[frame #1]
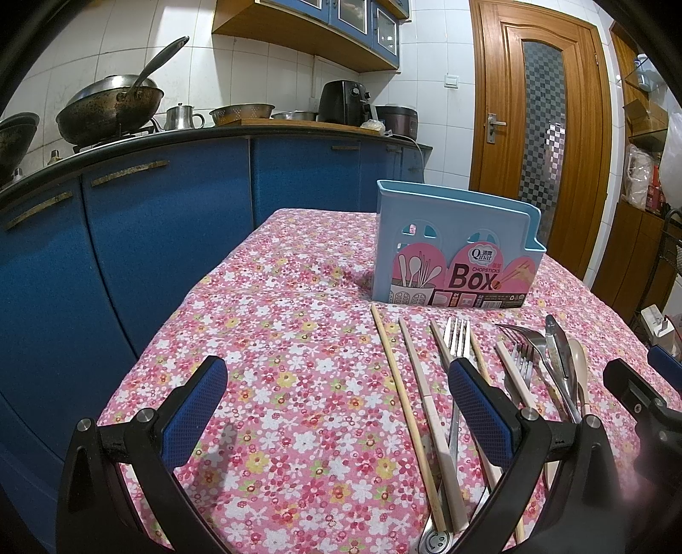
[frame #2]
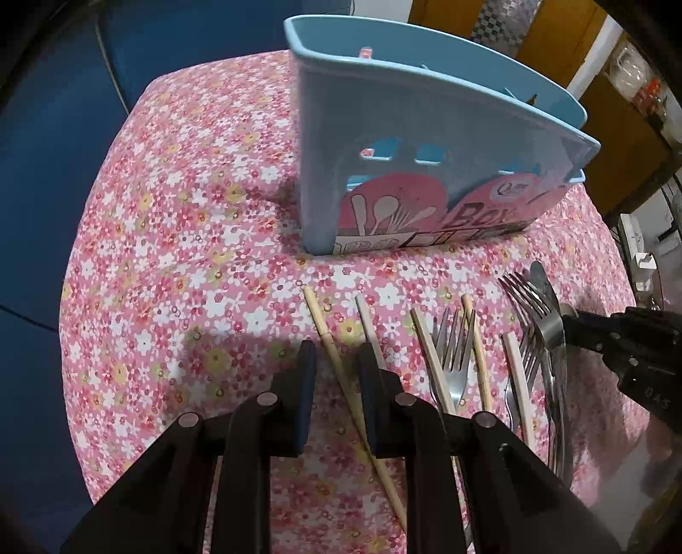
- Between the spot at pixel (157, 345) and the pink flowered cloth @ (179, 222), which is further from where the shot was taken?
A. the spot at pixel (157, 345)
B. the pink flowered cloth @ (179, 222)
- B
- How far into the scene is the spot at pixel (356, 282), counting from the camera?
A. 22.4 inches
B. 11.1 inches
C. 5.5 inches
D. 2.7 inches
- C
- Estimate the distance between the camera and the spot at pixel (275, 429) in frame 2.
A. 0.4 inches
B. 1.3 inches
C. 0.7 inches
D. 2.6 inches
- D
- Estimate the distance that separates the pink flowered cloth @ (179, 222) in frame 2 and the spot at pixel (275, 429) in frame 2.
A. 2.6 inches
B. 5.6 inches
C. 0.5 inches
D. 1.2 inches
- B
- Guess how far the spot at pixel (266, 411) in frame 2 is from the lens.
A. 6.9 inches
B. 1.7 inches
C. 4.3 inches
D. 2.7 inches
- D
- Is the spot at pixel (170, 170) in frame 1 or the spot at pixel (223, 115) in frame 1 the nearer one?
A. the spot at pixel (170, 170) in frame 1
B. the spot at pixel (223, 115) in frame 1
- A
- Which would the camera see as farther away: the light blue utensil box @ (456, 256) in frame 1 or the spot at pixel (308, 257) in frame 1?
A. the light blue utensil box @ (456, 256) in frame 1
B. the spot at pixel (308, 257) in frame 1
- B
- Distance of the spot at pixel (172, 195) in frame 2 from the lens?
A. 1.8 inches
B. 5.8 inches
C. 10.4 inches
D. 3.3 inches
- B
